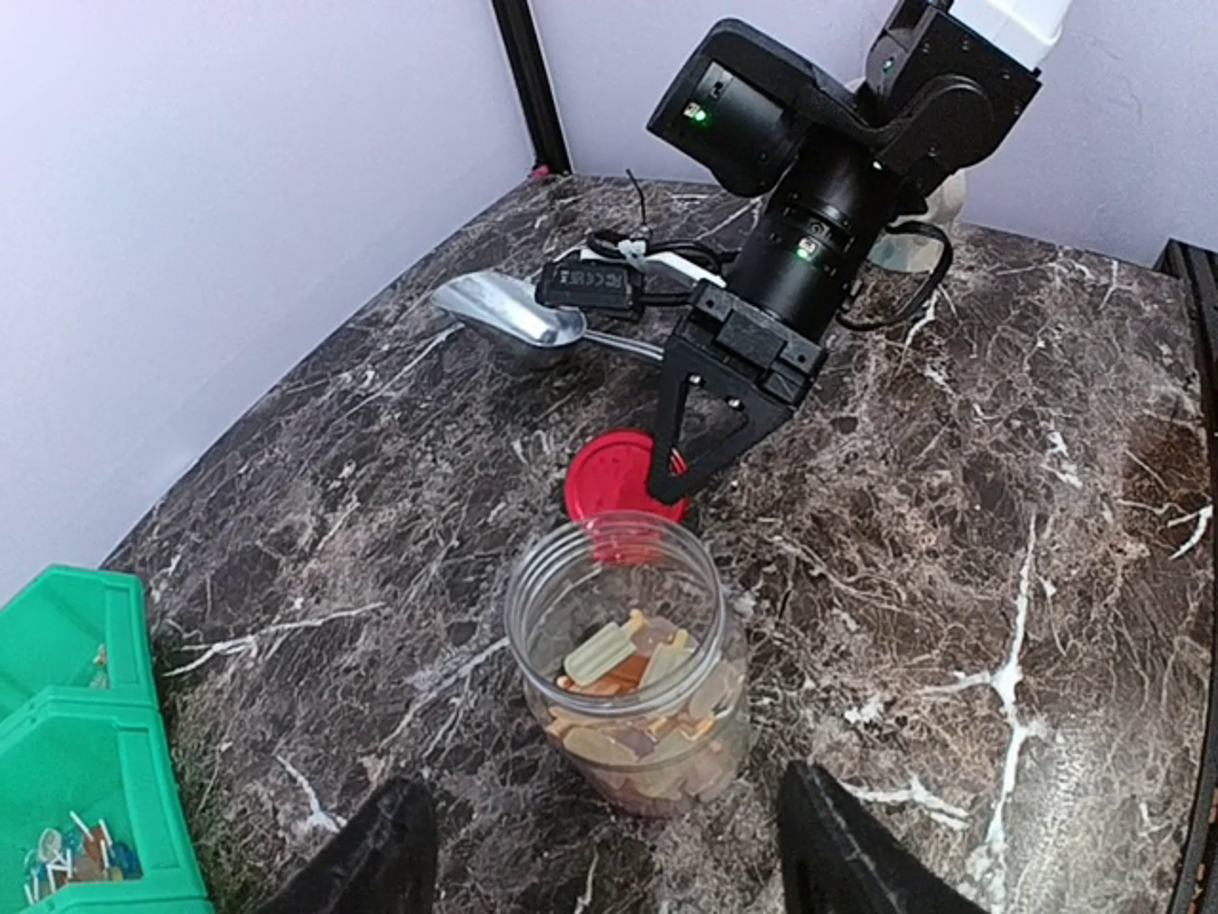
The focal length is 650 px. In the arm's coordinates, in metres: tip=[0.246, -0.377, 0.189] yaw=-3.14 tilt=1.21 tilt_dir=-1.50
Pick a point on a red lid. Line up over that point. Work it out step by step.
Red lid: at (606, 476)
Spot straight below the gripper: (693, 908)
Gap right in the picture ≈ -0.026 m
Gap up in the picture ≈ 0.210 m
Picture right, in the arm's axes = (cos(yaw), sin(yaw)) = (cos(-3.14), sin(-3.14)) = (-1.000, -0.002)
Picture up, in the arm's axes = (-sin(yaw), cos(yaw)) = (0.002, -1.000)
Move = gap right × picture right + gap up × picture up = -0.026 × (-1.000, -0.002) + 0.210 × (0.002, -1.000) = (0.026, -0.210) m
Goal = tip + move = (0.246, -0.377) + (0.026, -0.210) = (0.272, -0.587) m
Distance to move = √(0.026² + (-0.210)²) = 0.212 m
Lined up before the move (within 0.02 m)? 0.212 ≥ 0.02, so no
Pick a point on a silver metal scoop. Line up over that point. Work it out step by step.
Silver metal scoop: at (497, 303)
Spot straight below the gripper: (693, 908)
Gap right in the picture ≈ -0.094 m
Gap up in the picture ≈ 0.361 m
Picture right, in the arm's axes = (cos(yaw), sin(yaw)) = (cos(-3.14), sin(-3.14)) = (-1.000, -0.002)
Picture up, in the arm's axes = (-sin(yaw), cos(yaw)) = (0.002, -1.000)
Move = gap right × picture right + gap up × picture up = -0.094 × (-1.000, -0.002) + 0.361 × (0.002, -1.000) = (0.095, -0.361) m
Goal = tip + move = (0.246, -0.377) + (0.095, -0.361) = (0.341, -0.738) m
Distance to move = √(0.095² + (-0.361)²) = 0.373 m
Lined up before the move (within 0.02 m)? 0.373 ≥ 0.02, so no
